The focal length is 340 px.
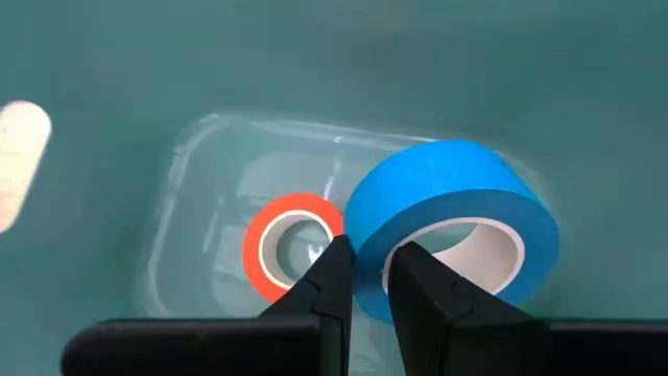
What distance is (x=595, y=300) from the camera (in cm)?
15.1

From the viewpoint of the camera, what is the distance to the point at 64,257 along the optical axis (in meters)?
0.169

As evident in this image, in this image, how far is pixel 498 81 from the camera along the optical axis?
0.512 feet

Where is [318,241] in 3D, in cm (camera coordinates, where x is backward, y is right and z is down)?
(-19.9, -1.0, 3.0)

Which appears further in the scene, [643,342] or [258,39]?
[258,39]

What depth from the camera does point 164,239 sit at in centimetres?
22.5

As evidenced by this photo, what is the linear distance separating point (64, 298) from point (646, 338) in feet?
0.711

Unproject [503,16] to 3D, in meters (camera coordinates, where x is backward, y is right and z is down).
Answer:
(-0.124, 0.062, -0.064)

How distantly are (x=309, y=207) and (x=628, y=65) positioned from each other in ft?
0.486

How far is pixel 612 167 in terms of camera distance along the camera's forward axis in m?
0.150

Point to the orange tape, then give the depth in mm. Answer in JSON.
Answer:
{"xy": [287, 245], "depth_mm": 199}

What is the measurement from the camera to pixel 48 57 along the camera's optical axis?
0.473ft

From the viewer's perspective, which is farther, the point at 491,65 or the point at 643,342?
the point at 491,65

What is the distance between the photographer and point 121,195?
7.79 inches

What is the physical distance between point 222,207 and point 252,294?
6.0 centimetres

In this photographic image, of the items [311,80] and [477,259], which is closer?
[477,259]

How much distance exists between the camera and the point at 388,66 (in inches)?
6.46

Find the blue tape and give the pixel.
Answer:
[449, 226]

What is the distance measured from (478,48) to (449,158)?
0.074 meters
